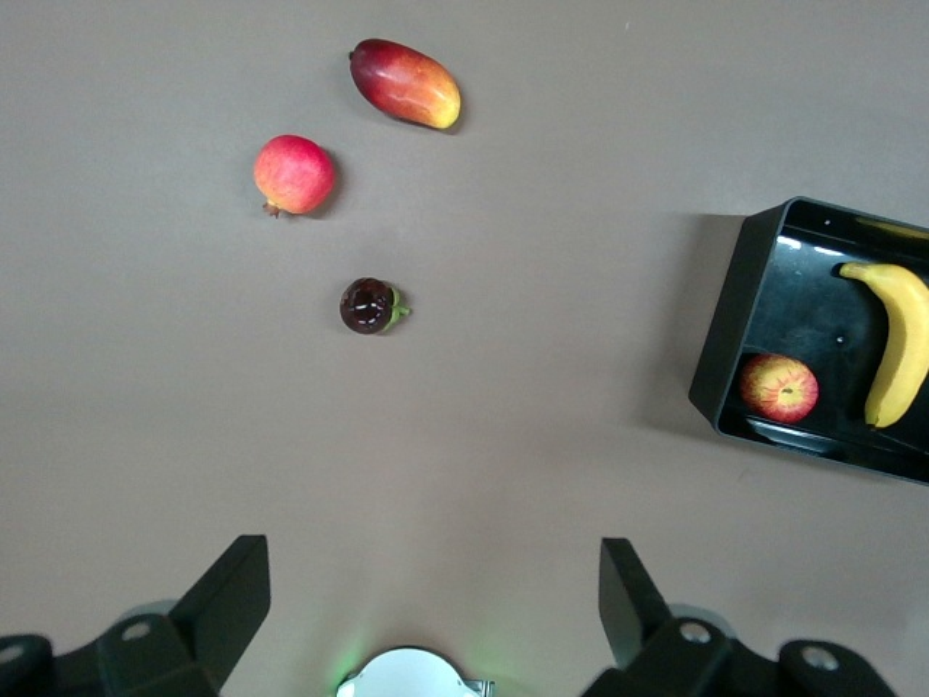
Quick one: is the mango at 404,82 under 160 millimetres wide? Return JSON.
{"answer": true}

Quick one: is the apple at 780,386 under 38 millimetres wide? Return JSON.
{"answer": false}

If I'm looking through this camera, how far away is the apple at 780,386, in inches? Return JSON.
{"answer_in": 23.3}

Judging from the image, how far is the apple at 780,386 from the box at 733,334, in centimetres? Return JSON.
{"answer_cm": 8.5}

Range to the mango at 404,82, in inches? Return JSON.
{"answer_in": 21.9}

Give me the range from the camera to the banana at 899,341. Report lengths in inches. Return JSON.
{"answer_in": 23.7}

